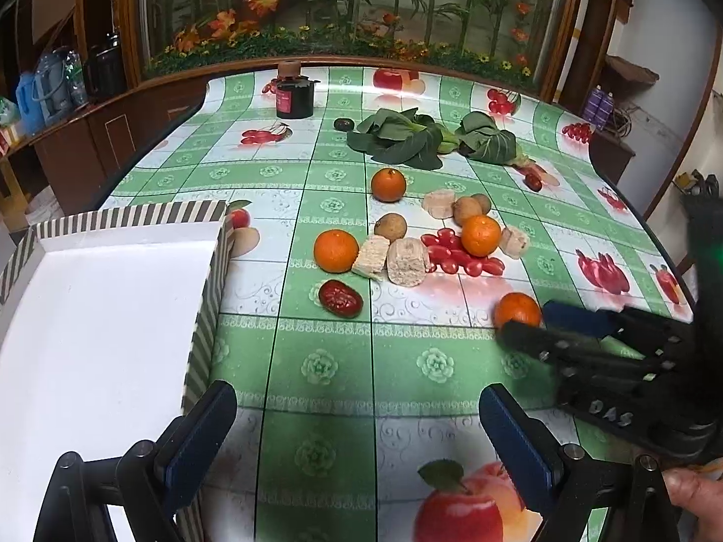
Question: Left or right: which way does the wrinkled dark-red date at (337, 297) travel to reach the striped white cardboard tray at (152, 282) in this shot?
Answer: Left

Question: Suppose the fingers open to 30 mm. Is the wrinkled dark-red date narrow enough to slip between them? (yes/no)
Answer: Yes

